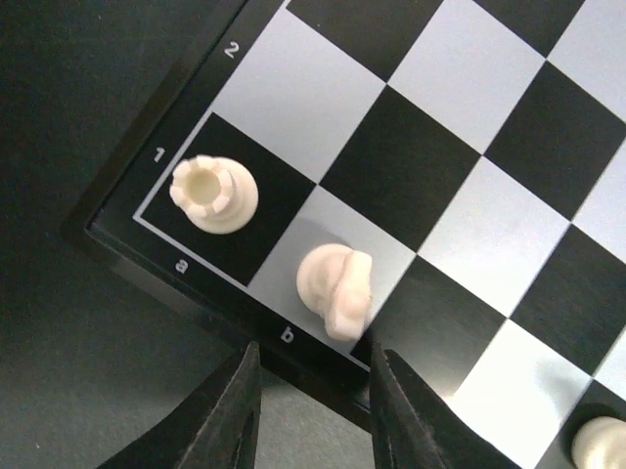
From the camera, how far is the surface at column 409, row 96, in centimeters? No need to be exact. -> 10cm
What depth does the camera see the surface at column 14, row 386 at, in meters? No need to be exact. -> 0.11m
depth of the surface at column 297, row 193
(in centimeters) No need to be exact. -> 10cm
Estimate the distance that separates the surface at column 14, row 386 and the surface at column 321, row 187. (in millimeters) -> 103mm
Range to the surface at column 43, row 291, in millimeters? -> 107mm
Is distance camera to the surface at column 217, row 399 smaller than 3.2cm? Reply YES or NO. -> NO
